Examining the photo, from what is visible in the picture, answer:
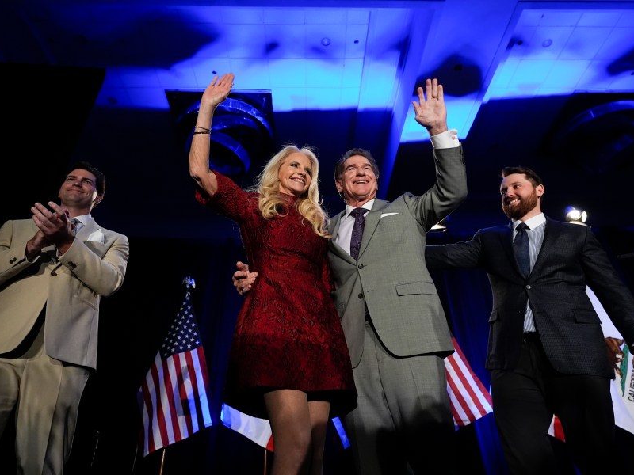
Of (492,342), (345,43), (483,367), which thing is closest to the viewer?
(492,342)

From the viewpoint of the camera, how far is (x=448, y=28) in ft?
11.5

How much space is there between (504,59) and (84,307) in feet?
13.2

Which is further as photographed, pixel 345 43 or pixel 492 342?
pixel 345 43

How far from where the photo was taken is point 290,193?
1751 mm

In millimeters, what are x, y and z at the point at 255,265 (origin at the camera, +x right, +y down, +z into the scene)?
(-218, 100, 1515)

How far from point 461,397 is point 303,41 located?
12.2 feet

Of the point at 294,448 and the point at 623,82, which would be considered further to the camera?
the point at 623,82

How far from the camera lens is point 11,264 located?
1.83 metres

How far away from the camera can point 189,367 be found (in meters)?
4.35

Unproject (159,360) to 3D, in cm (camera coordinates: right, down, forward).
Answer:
(-163, 128, 440)

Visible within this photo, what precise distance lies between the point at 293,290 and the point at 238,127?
3276 millimetres

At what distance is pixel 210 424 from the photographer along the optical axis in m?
3.99

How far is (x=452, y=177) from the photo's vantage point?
167 cm

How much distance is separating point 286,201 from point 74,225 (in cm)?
114

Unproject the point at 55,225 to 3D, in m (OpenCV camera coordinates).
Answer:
(-1.08, -0.05, 1.75)

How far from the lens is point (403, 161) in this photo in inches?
203

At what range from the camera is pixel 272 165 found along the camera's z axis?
6.00 feet

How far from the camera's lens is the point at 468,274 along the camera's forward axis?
232 inches

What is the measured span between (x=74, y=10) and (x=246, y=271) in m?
3.31

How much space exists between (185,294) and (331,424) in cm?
223

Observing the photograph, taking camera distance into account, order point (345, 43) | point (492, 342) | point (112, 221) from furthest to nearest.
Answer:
point (112, 221)
point (345, 43)
point (492, 342)

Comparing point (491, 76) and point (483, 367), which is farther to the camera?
point (483, 367)
